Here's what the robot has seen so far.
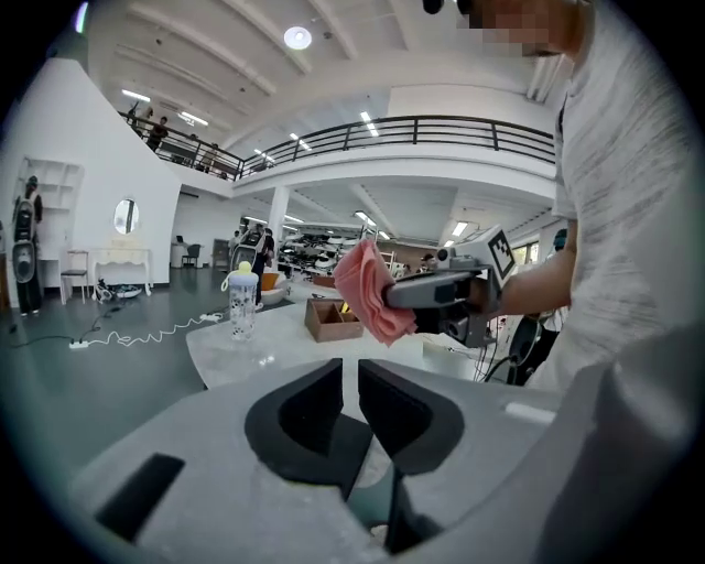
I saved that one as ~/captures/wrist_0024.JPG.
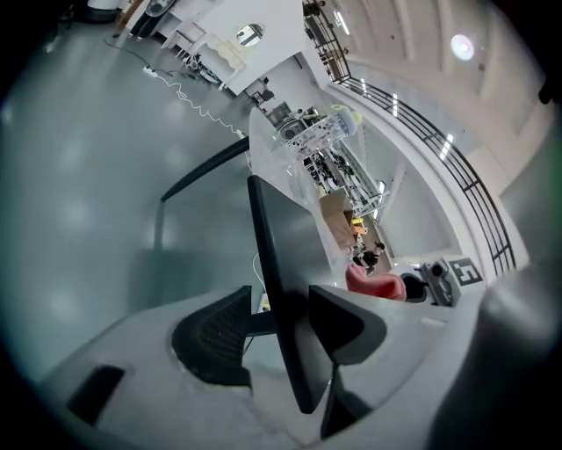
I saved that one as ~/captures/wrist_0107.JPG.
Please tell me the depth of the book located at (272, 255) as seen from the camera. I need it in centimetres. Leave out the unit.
10.3
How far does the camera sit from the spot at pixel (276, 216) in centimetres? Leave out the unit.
11.5
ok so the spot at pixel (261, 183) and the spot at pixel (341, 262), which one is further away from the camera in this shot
spot at pixel (341, 262)
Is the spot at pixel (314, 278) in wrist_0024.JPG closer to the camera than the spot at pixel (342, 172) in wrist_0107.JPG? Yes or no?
no
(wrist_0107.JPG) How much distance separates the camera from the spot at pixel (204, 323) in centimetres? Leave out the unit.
4.0
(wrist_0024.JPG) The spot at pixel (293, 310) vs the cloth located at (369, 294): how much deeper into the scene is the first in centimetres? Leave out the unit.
62.9
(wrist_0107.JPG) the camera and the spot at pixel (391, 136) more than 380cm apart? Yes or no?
no
